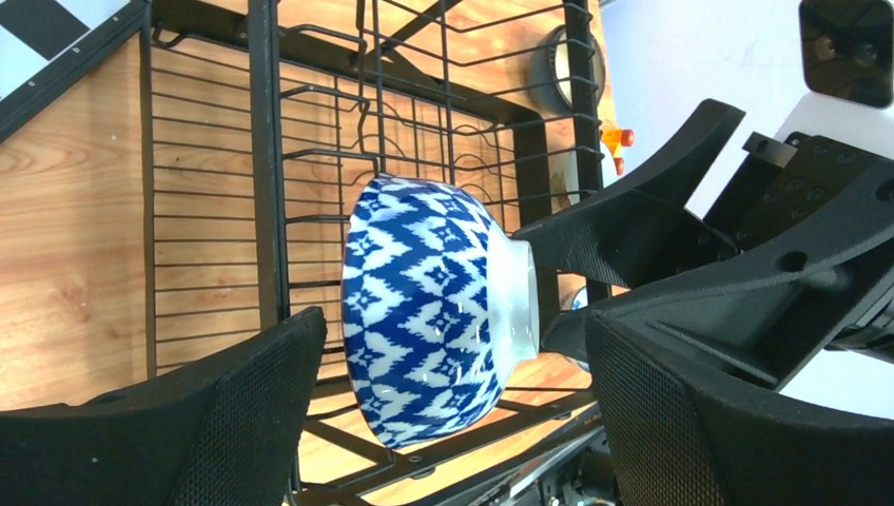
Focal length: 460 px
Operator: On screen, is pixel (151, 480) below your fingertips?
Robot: Yes.
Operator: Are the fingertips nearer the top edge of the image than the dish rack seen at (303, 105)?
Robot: No.
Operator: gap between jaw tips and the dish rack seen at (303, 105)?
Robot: 13.4 inches.
